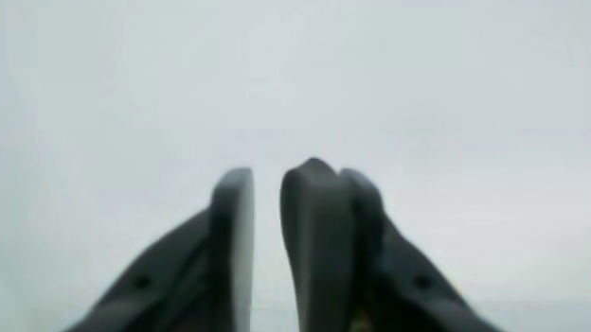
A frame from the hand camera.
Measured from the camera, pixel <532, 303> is 56 centimeters away.
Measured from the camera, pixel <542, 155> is 56 centimeters away.
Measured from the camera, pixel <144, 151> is 62 centimeters away.
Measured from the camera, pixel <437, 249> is 62 centimeters away.
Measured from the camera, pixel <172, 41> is 55 centimeters away.
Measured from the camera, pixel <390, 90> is 55 centimeters away.
